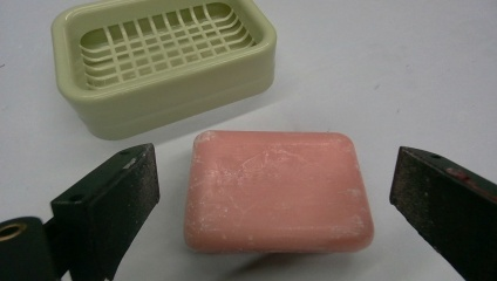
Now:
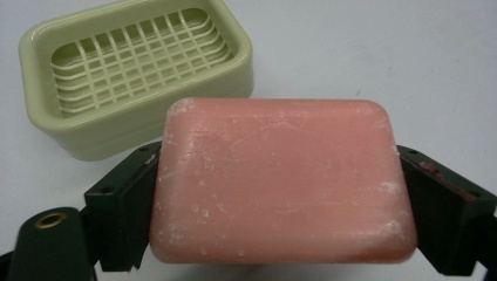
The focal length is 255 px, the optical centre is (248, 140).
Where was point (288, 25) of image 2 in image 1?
[307, 24]
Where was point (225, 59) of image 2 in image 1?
[248, 46]
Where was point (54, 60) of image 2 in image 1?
[83, 43]
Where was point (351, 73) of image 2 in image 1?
[368, 69]
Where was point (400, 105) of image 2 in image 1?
[419, 100]
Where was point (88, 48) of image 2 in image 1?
[114, 36]
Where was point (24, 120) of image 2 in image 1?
[47, 99]
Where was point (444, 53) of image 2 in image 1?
[460, 54]
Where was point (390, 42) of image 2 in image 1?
[406, 43]
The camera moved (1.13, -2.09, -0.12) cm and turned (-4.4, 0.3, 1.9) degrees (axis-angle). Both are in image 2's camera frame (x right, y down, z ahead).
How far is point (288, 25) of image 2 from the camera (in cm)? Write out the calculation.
In image 1: (307, 24)
Lens distortion: small
With the camera's turn undone = (307, 24) rotated by (4.4, -0.3, -1.9) degrees = (304, -2)
Disparity in y = -2 - 25 = -27 px
Pixels from centre = -2 - 140 = -142 px
Depth = (focal length × move down - pixels from centre × move ahead) / disparity = (255 × (-2.09) - (-142) × (-0.12)) / (-27) = (-532.95 - 17.04) / (-27) = -549.99 / (-27) = 20.4 cm
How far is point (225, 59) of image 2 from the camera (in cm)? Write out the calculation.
In image 1: (248, 46)
Lens distortion: small
With the camera's turn undone = (248, 46) rotated by (4.4, -0.3, -1.9) degrees = (243, 23)
Disparity in y = 23 - 59 = -36 px
Pixels from centre = 23 - 140 = -117 px
Depth = (focal length × move down - pixels from centre × move ahead) / disparity = (255 × (-2.09) - (-117) × (-0.12)) / (-36) = (-532.95 - 14.04) / (-36) = -546.99 / (-36) = 15.2 cm
